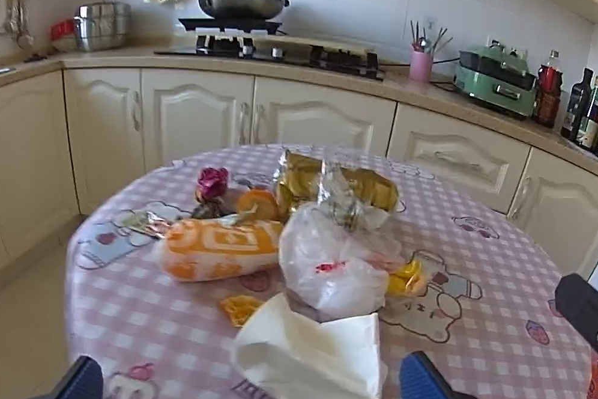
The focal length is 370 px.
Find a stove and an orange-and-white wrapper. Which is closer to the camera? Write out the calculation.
Stove: pixel (248, 50), depth ≈ 105.2 cm
Orange-and-white wrapper: pixel (220, 250), depth ≈ 28.2 cm
Comparison: 28.2 < 105.2
Closer to the camera: orange-and-white wrapper
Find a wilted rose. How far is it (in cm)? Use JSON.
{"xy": [212, 181], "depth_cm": 38.5}
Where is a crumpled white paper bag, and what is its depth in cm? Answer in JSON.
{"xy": [316, 363], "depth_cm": 19.3}
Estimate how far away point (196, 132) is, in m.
1.151
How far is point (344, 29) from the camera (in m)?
1.264
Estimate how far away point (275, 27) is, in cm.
122.2
